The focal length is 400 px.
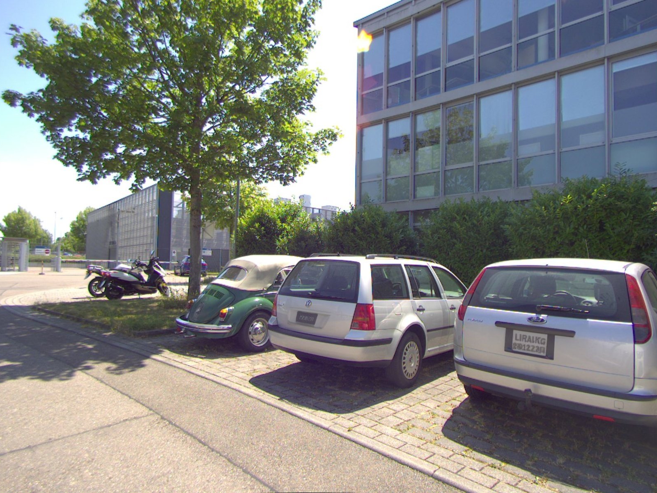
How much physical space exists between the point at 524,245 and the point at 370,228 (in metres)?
4.05

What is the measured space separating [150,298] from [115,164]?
372cm

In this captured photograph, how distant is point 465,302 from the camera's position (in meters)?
3.87

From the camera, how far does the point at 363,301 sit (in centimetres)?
429

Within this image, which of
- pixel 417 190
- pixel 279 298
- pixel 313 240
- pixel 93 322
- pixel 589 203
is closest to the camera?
pixel 279 298

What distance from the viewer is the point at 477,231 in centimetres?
1030

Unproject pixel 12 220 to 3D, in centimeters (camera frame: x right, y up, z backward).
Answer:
(-5515, 442, -6837)

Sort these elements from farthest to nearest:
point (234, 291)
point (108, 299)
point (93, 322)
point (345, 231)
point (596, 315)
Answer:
point (345, 231), point (108, 299), point (93, 322), point (234, 291), point (596, 315)

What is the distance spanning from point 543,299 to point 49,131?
10148 mm

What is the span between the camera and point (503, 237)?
33.8 feet

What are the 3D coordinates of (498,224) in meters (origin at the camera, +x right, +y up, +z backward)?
(4.09, 0.50, -9.92)

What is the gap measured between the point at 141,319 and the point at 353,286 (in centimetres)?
490

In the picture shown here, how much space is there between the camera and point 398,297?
484cm

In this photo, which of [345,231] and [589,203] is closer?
[589,203]

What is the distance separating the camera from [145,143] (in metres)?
8.69

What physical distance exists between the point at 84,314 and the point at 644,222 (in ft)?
35.5

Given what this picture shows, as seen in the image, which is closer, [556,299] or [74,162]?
[556,299]

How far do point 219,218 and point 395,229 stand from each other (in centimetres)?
1088

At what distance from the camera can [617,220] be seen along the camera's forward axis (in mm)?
7913

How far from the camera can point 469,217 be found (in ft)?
34.3

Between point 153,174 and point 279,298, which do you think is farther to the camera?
point 153,174

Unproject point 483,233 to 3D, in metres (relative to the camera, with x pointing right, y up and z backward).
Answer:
(3.81, 0.32, -10.08)

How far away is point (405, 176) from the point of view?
51.2 ft
